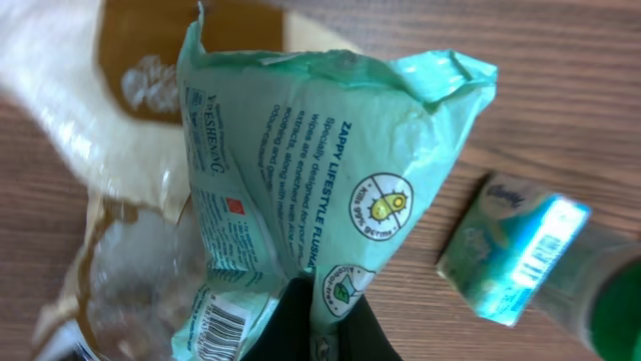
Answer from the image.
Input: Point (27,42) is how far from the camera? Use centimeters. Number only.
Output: 14.6
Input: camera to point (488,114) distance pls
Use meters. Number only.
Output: 0.197
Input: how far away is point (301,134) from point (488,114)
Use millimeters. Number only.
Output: 167
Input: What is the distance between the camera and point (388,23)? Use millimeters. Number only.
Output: 173
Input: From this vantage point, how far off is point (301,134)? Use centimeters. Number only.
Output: 7.1
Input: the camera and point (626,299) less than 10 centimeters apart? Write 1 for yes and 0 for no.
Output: 0
